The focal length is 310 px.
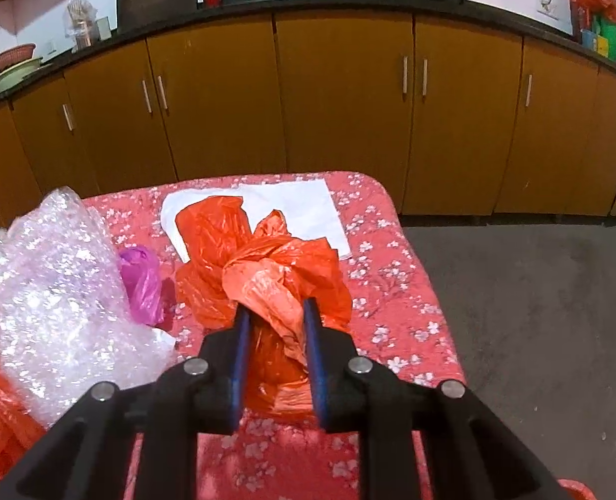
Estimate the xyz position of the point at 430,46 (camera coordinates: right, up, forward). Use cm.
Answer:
(35.3, 54.4, 65.6)

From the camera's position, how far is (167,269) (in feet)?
0.799

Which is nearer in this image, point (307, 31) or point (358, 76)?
point (307, 31)

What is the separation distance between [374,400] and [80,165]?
1266 millimetres

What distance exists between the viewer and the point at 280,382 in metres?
0.110

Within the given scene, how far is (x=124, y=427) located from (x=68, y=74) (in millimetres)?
1163

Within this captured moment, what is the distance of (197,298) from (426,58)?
861mm

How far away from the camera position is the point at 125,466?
50 millimetres

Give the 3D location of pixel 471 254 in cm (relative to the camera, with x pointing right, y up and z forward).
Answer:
(56.2, -2.3, 94.8)

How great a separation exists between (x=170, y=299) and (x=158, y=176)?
88.0cm

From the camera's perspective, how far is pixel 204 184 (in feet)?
1.123

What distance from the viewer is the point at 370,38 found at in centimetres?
65.8

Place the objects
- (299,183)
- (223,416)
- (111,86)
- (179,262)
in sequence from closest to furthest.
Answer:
(223,416), (179,262), (299,183), (111,86)

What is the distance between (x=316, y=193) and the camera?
0.319 m

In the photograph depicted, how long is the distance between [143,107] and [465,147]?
102.5 cm

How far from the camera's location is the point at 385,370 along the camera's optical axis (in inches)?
3.07

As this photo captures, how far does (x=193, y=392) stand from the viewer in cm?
6.7

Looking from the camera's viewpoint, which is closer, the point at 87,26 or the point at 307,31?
the point at 307,31

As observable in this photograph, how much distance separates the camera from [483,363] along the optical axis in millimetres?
655

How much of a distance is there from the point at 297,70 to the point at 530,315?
98.1 cm

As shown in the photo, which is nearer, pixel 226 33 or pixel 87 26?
pixel 226 33

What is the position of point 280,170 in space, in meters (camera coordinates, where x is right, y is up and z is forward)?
(-0.083, 0.247, 0.930)

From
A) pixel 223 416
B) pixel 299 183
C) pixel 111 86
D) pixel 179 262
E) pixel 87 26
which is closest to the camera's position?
pixel 223 416
